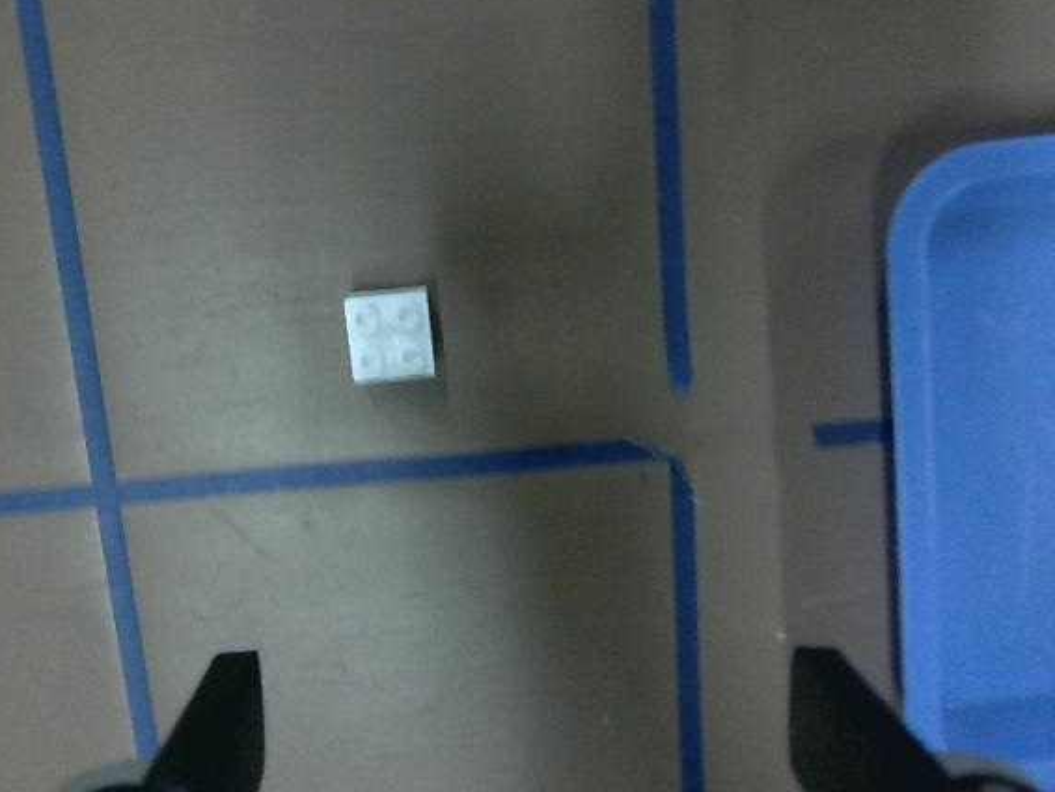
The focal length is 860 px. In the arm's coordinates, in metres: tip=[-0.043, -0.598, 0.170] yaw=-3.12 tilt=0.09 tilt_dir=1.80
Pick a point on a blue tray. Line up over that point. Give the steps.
Blue tray: at (973, 224)
Where the gripper would land: (485, 400)
Offset right in the picture ≈ 0.190 m
Offset up in the picture ≈ 0.069 m
Picture right, in the arm's axes = (cos(yaw), sin(yaw)) = (cos(-3.12), sin(-3.12)) = (-1.000, -0.022)
Picture up, in the arm's axes = (-sin(yaw), cos(yaw)) = (0.022, -1.000)
Move = offset right × picture right + offset up × picture up = 0.190 × (-1.000, -0.022) + 0.069 × (0.022, -1.000) = (-0.188, -0.073) m
Target = tip + move = (-0.043, -0.598) + (-0.188, -0.073) = (-0.231, -0.671) m
Length of the move = √((-0.188)² + (-0.073)²) = 0.202 m
Lined up already (within 0.02 m)? 0.202 ≥ 0.02, so no
